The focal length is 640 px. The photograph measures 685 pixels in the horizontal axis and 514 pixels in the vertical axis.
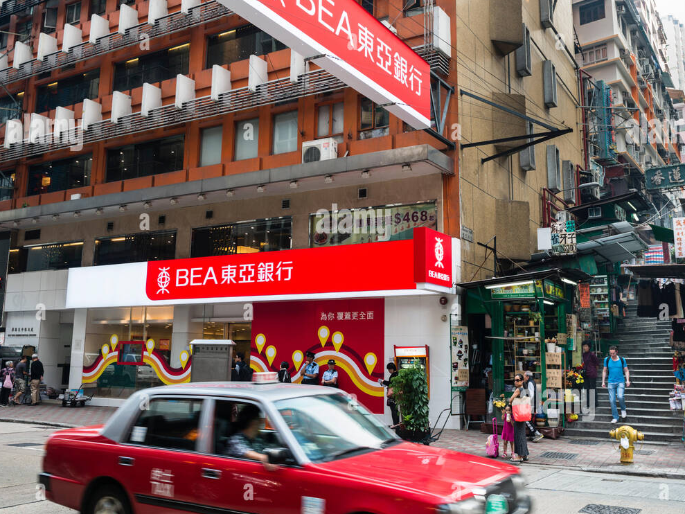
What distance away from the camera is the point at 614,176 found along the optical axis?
41126 millimetres

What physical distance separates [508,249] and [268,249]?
8.04 metres

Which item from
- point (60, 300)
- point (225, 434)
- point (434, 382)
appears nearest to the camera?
point (225, 434)

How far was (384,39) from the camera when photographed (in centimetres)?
1114

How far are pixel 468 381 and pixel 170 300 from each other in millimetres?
10298

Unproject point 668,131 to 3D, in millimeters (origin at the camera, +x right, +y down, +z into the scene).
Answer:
(33690, -12911, 65328)

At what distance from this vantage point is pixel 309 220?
20907 millimetres

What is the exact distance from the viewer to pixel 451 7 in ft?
64.5

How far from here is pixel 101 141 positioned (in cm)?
2620

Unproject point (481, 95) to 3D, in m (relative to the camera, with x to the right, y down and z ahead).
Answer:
(4.56, -5.30, 20.92)

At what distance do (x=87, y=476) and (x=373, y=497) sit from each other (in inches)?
122

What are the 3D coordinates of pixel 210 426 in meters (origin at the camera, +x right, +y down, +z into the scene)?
(-1.18, 1.52, 5.74)

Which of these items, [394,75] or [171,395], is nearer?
[171,395]

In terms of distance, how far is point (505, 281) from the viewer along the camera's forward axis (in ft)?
56.2

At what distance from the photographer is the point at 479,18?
844 inches

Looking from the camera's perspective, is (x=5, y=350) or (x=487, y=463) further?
(x=5, y=350)

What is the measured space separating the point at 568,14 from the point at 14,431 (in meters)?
29.5

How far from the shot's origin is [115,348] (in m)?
24.7

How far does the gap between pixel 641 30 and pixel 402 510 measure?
5584 cm

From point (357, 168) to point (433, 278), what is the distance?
439 cm

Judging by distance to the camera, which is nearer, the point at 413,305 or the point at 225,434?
the point at 225,434

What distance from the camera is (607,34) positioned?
141ft

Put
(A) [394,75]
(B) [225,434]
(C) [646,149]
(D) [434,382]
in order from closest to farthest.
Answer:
(B) [225,434] → (A) [394,75] → (D) [434,382] → (C) [646,149]
